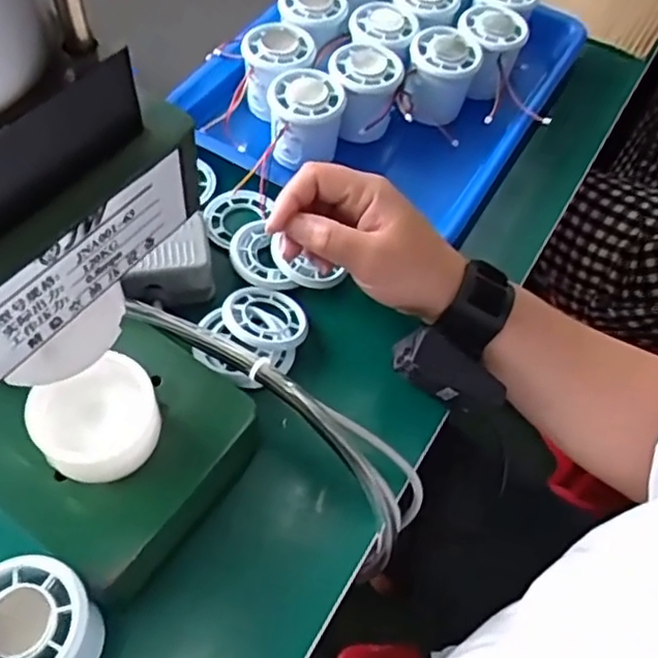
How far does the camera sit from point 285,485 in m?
0.409

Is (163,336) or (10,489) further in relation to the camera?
(163,336)

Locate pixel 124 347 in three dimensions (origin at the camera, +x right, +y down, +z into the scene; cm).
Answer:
(-11.6, 1.0, 36.8)

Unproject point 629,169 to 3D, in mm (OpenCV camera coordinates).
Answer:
(564, -301, 1259)

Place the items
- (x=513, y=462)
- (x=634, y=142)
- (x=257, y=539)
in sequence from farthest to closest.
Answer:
(x=634, y=142) → (x=513, y=462) → (x=257, y=539)

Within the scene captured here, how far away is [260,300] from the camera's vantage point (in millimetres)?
443

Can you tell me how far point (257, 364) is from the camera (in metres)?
0.370

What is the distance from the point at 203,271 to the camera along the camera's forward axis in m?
0.427

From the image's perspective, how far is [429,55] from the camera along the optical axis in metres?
0.535

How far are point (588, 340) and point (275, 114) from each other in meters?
0.275

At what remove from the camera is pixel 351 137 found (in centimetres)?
54.4

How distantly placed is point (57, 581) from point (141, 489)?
59mm

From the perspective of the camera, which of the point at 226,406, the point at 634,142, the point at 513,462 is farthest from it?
the point at 634,142

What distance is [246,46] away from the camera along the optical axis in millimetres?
516

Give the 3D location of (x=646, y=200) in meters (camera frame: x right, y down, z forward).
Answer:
(0.411, -0.167, 0.869)

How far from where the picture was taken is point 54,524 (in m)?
0.315

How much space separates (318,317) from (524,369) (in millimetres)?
140

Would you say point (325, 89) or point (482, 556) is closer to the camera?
point (325, 89)

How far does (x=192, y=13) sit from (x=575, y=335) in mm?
671

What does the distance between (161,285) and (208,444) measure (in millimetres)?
125

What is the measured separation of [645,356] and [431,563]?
0.275 m

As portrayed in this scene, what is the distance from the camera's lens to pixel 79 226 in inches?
6.61

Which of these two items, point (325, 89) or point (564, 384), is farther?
point (325, 89)
